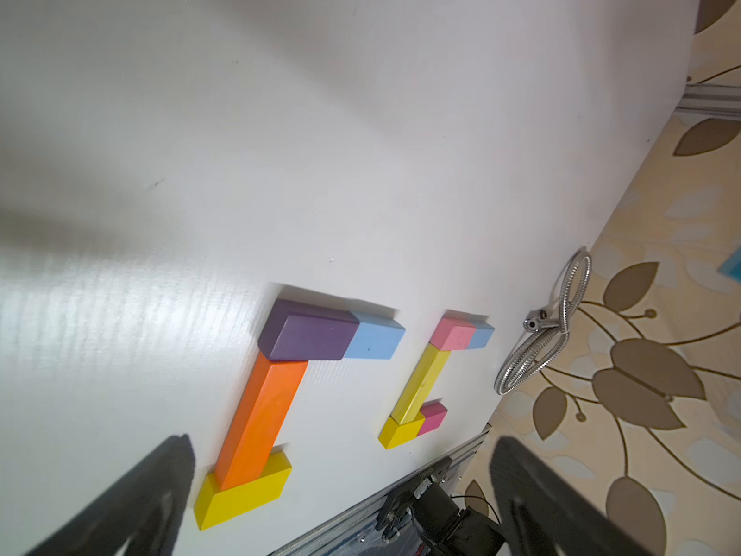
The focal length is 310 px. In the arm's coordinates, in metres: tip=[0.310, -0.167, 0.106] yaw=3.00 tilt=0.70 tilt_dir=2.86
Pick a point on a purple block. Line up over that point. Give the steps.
Purple block: at (304, 332)
Going straight down, the gripper lands at: (225, 306)
Offset right in the image ≈ 0.035 m
Offset up in the image ≈ -0.025 m
Image right, in the arm's axes = (cos(yaw), sin(yaw)) = (cos(3.00), sin(3.00)) = (-0.990, 0.141)
Image up, in the arm's axes = (-sin(yaw), cos(yaw)) = (-0.141, -0.990)
Move = offset right × image right + offset up × image up = 0.035 × (-0.990, 0.141) + (-0.025) × (-0.141, -0.990) = (-0.031, 0.030) m
New position = tip + move = (0.310, -0.167) + (-0.031, 0.030) = (0.279, -0.137) m
Distance to move = √((-0.031)² + 0.030²) = 0.043 m
Lined up already (within 0.02 m)? 0.043 ≥ 0.02, so no
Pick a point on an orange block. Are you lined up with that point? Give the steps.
Orange block: at (274, 381)
Going straight down, the gripper lands at: (225, 306)
Offset right in the image ≈ 0.013 m
Offset up in the image ≈ -0.050 m
Image right, in the arm's axes = (cos(yaw), sin(yaw)) = (cos(3.00), sin(3.00)) = (-0.990, 0.141)
Image up, in the arm's axes = (-sin(yaw), cos(yaw)) = (-0.141, -0.990)
Move = offset right × image right + offset up × image up = 0.013 × (-0.990, 0.141) + (-0.050) × (-0.141, -0.990) = (-0.006, 0.051) m
New position = tip + move = (0.310, -0.167) + (-0.006, 0.051) = (0.304, -0.116) m
Distance to move = √((-0.006)² + 0.051²) = 0.051 m
Lined up (within 0.02 m)? 0.051 ≥ 0.02, so no
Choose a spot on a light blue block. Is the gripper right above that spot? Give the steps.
Light blue block: at (379, 332)
Going straight down, the gripper lands at: (225, 306)
Offset right in the image ≈ 0.095 m
Offset up in the image ≈ -0.058 m
Image right, in the arm's axes = (cos(yaw), sin(yaw)) = (cos(3.00), sin(3.00)) = (-0.990, 0.141)
Image up, in the arm's axes = (-sin(yaw), cos(yaw)) = (-0.141, -0.990)
Move = offset right × image right + offset up × image up = 0.095 × (-0.990, 0.141) + (-0.058) × (-0.141, -0.990) = (-0.086, 0.071) m
New position = tip + move = (0.310, -0.167) + (-0.086, 0.071) = (0.224, -0.096) m
Distance to move = √((-0.086)² + 0.071²) = 0.112 m
Lined up (within 0.02 m)? 0.112 ≥ 0.02, so no
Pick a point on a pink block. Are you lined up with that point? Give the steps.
Pink block: at (453, 334)
Going straight down, the gripper lands at: (225, 306)
Offset right in the image ≈ 0.201 m
Offset up in the image ≈ -0.118 m
Image right, in the arm's axes = (cos(yaw), sin(yaw)) = (cos(3.00), sin(3.00)) = (-0.990, 0.141)
Image up, in the arm's axes = (-sin(yaw), cos(yaw)) = (-0.141, -0.990)
Move = offset right × image right + offset up × image up = 0.201 × (-0.990, 0.141) + (-0.118) × (-0.141, -0.990) = (-0.182, 0.145) m
New position = tip + move = (0.310, -0.167) + (-0.182, 0.145) = (0.128, -0.022) m
Distance to move = √((-0.182)² + 0.145²) = 0.233 m
Lined up (within 0.02 m)? 0.233 ≥ 0.02, so no
